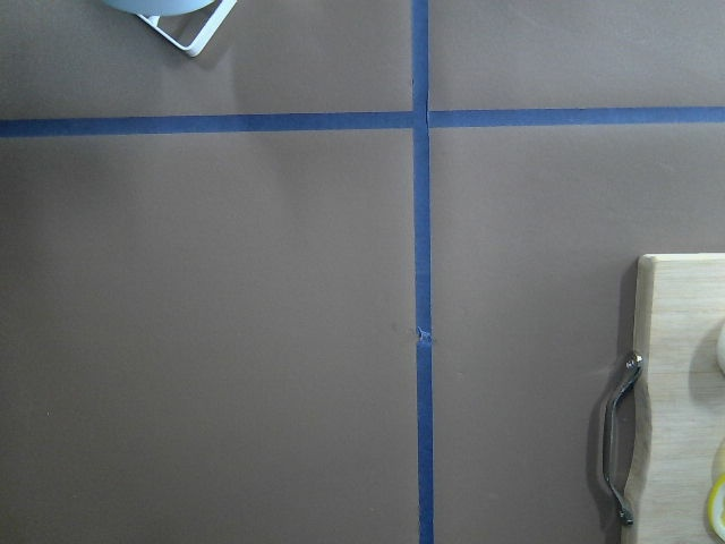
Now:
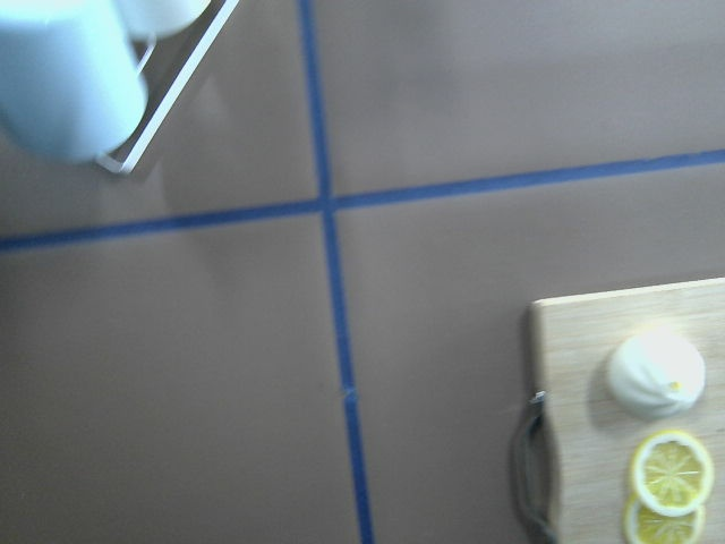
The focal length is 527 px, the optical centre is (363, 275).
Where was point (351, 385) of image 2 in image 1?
[427, 329]
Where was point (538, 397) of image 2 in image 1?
[636, 361]
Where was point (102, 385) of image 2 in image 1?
[146, 302]
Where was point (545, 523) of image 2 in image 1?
[622, 497]
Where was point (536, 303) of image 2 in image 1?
[649, 257]
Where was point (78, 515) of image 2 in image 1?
[109, 444]
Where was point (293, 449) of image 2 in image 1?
[355, 393]
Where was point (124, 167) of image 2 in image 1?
[191, 48]
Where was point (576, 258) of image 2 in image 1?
[695, 210]
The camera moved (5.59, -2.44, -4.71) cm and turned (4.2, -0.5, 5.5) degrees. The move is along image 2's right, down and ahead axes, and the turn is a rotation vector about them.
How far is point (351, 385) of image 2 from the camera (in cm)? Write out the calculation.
Match in image 1: (427, 329)
Lens distortion: small
Without the rotation = (427, 329) rotated by (-4.2, 0.5, -5.5) degrees = (439, 362)
Disparity in x = 439 − 351 = 88 px
Pixels from centre = 439 − 363 = 76 px
Depth = (focal length × move right − pixels from centre × move ahead) ÷ disparity = (527 × 5.59 − 76 × (-4.71)) ÷ 88 = (2945.93 − (-357.96)) ÷ 88 = 3303.89 ÷ 88 = 37.5 cm
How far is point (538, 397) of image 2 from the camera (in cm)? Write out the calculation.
Match in image 1: (636, 361)
Lens distortion: small
Without the rotation = (636, 361) rotated by (-4.2, 0.5, -5.5) degrees = (654, 374)
Disparity in x = 654 − 538 = 116 px
Pixels from centre = 654 − 363 = 291 px
Depth = (focal length × move right − pixels from centre × move ahead) ÷ disparity = (527 × 5.59 − 291 × (-4.71)) ÷ 116 = (2945.93 − (-1370.61)) ÷ 116 = 4316.54 ÷ 116 = 37.2 cm
